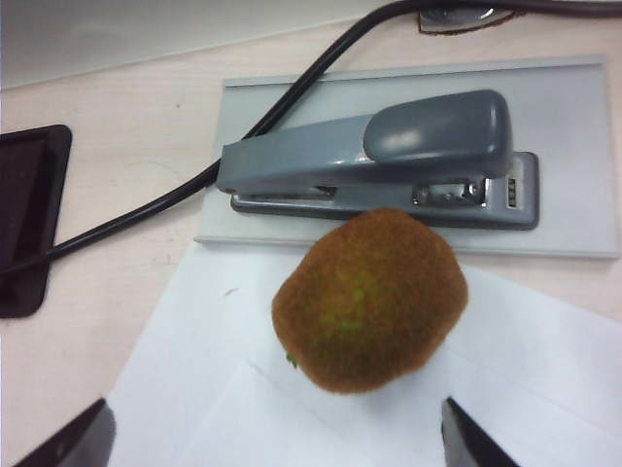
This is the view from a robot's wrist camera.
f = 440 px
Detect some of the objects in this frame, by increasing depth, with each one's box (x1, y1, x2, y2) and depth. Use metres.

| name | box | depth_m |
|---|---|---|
| brown fuzzy ball | [272, 208, 467, 393] | 0.140 |
| gray stapler | [217, 90, 538, 230] | 0.144 |
| white paper sheet | [109, 245, 622, 466] | 0.167 |
| gray flat panel | [197, 56, 618, 258] | 0.190 |
| shiny metal object | [419, 7, 514, 34] | 0.217 |
| gray flat panel | [0, 0, 388, 89] | 0.258 |
| black plastic tray | [0, 126, 72, 318] | 0.261 |

